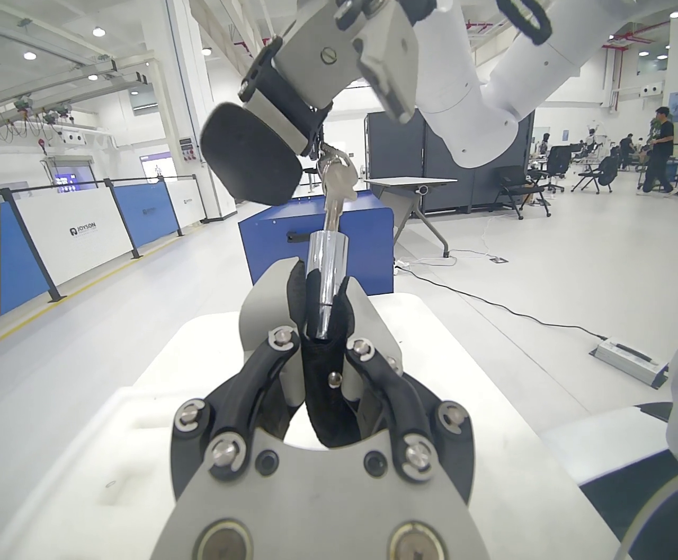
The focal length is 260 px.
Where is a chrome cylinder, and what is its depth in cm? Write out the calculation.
Position in the image: (328, 247)
Opposite edges: (320, 338), (329, 230)
Size in pixels = sqrt((329 - 320)**2 + (338 - 230)**2) = 108 px
Actual size ~ 5.1 cm
Distance = focal length * actual size / size in pixels = 260 * 5.1 / 108 = 12.3 cm
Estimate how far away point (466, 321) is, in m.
1.55
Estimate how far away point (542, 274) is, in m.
1.96
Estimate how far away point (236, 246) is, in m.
3.76
